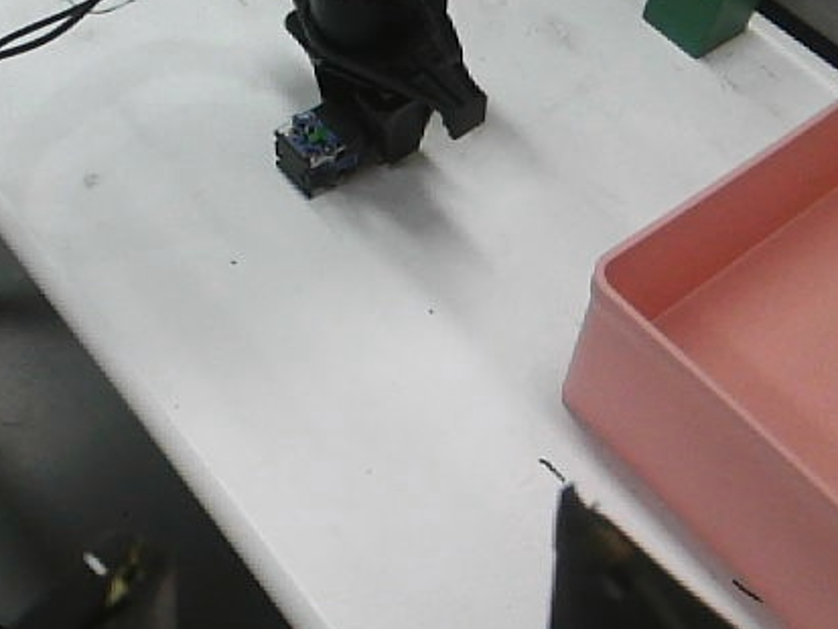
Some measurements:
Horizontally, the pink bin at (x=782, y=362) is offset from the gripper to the right.
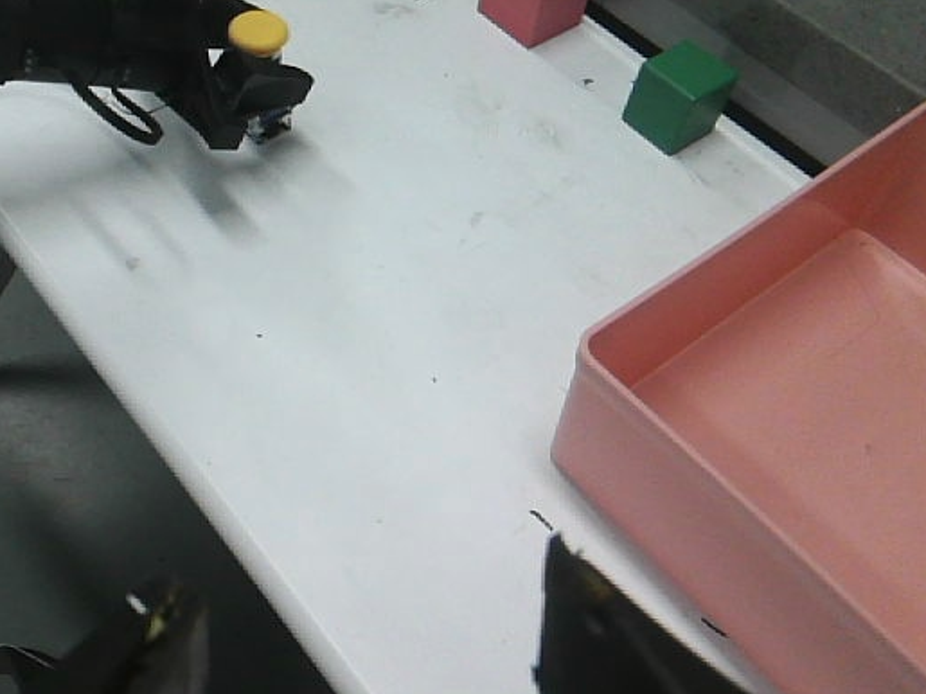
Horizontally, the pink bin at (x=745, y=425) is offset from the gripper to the right.
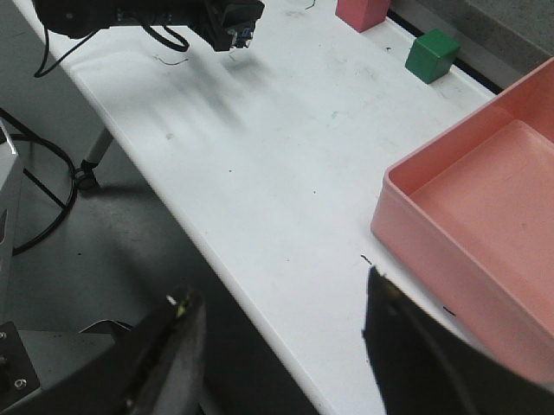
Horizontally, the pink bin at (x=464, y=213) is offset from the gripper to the right.
